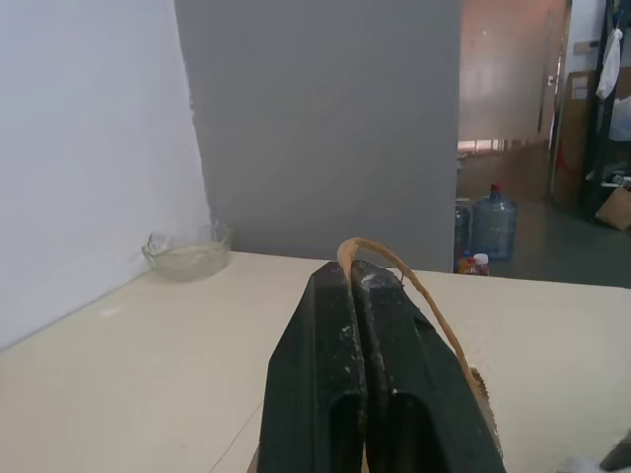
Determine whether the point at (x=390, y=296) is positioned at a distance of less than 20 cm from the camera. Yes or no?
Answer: Yes
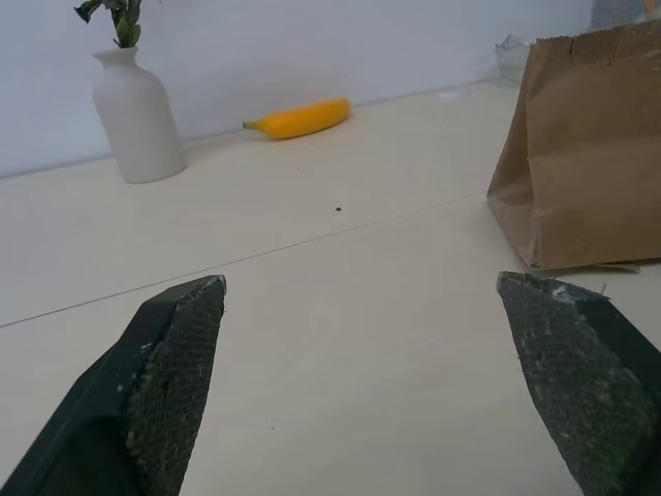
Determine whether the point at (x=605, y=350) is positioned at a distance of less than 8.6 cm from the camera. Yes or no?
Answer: Yes
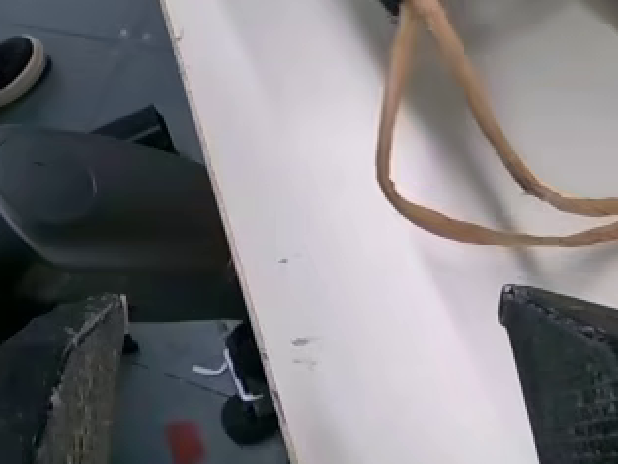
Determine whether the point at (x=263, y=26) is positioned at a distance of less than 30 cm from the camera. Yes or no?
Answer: Yes
